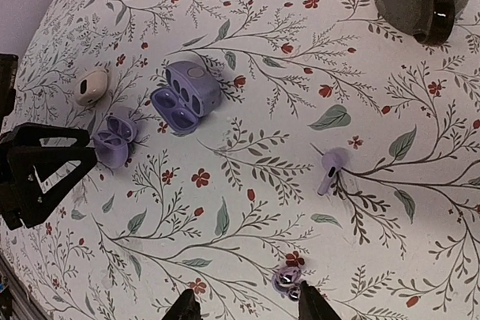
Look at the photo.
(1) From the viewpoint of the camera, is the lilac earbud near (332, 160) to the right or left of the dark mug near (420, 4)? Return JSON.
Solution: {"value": "left"}
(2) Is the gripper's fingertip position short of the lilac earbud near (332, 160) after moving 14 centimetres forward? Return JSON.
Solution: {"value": false}
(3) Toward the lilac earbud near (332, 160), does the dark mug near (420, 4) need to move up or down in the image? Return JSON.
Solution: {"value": "down"}
